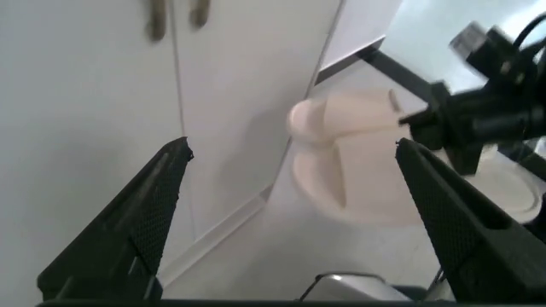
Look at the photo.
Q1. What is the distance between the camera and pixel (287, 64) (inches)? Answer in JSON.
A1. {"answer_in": 17.2}

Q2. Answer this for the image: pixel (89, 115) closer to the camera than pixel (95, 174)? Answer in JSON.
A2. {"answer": true}

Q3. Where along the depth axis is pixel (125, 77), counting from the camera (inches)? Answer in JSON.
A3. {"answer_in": 10.0}

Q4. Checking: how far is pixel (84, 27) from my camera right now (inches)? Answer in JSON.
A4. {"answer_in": 8.1}

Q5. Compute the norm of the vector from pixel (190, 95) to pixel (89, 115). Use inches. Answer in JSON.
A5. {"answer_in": 4.4}

